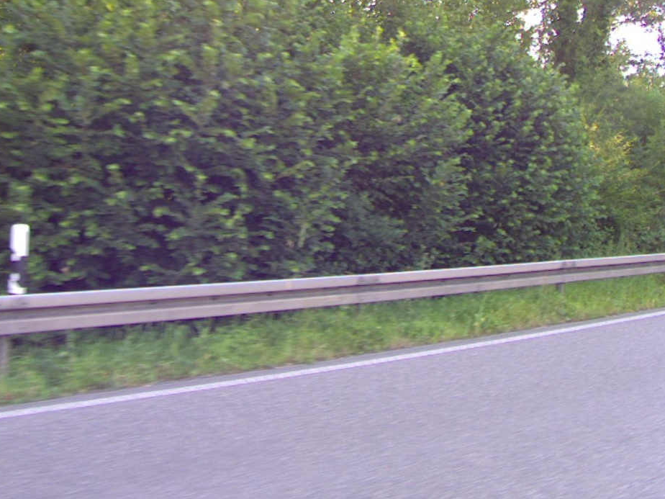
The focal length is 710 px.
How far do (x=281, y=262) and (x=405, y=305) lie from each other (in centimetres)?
214

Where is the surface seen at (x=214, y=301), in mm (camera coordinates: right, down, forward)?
(-1129, 476, 6711)

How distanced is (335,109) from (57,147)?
4569 millimetres

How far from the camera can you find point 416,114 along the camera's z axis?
1035 cm

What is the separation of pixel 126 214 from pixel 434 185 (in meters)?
5.05

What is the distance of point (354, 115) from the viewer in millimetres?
10754

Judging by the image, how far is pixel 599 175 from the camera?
54.7 ft

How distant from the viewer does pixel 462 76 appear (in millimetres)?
12560

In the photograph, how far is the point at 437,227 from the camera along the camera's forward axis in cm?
1091

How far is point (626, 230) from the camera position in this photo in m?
18.2

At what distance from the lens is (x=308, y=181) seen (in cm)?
896

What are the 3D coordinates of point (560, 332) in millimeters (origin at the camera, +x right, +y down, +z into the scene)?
(2560, 895, 8762)

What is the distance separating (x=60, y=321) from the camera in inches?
224

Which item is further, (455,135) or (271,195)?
(455,135)

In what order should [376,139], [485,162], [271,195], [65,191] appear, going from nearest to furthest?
[65,191]
[271,195]
[376,139]
[485,162]

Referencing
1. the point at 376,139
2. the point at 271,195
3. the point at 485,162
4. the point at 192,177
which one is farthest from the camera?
the point at 485,162

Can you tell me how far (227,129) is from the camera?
27.6 ft

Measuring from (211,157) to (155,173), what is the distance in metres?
0.67

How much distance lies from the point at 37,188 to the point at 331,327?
11.4ft

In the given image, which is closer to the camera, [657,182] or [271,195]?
[271,195]

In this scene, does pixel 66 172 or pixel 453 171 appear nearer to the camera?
pixel 66 172

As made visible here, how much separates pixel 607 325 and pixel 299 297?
415 cm

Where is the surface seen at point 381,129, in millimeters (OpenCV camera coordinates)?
(677, -1662, 10341)
